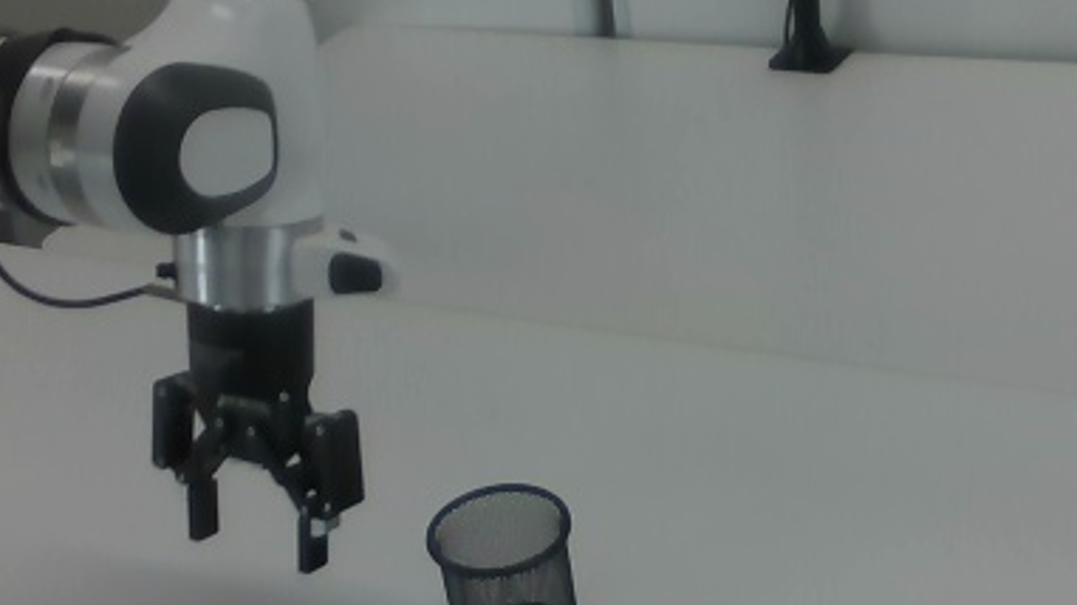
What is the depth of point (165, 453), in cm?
108.0
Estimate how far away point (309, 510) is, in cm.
102.6
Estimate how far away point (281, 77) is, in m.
0.95
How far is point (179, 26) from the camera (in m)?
0.91
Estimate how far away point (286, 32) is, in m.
0.95
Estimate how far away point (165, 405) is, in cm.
106.8
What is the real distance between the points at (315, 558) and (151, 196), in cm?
26.6
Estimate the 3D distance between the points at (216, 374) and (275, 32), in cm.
20.1
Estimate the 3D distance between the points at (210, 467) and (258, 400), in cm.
8.6
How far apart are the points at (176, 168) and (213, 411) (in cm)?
21.4
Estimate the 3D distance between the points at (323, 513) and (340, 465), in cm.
3.5
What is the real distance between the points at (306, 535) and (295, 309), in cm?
13.7
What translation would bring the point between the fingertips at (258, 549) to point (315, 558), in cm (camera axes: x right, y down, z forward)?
4.0, 0.2, -3.4
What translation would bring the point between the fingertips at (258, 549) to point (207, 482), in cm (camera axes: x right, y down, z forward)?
-3.4, -4.2, 1.1
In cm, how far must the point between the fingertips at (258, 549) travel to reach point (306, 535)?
5.6
